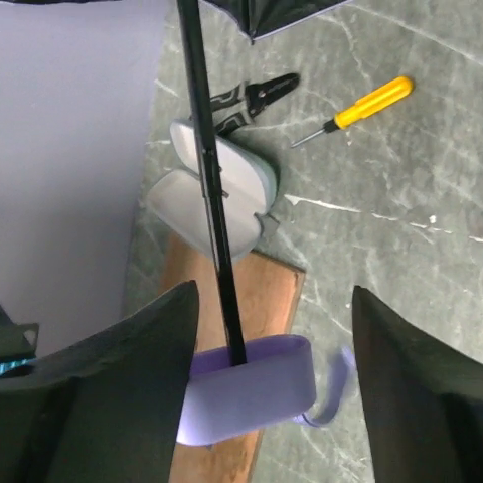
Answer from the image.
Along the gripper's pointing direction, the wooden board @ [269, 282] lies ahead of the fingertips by 208 mm.
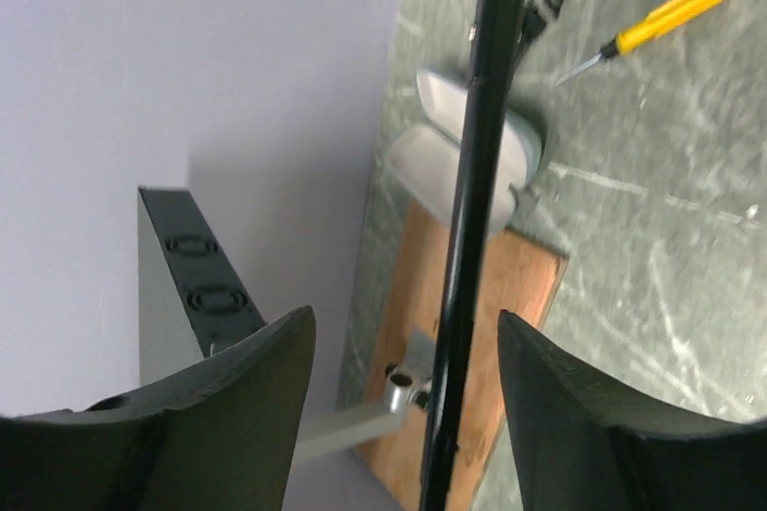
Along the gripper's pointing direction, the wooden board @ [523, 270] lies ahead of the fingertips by 217 mm.
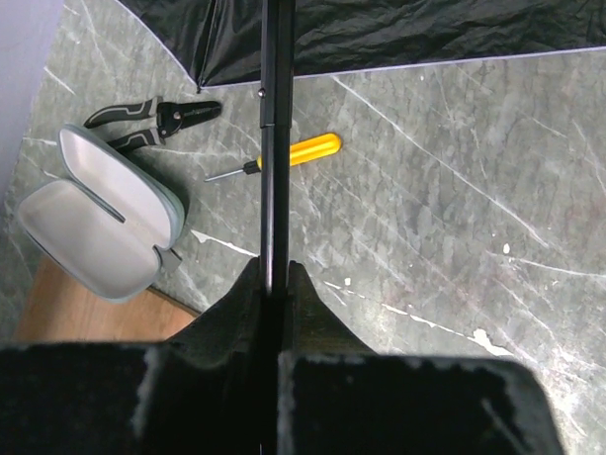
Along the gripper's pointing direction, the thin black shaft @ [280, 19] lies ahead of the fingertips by 23 mm.
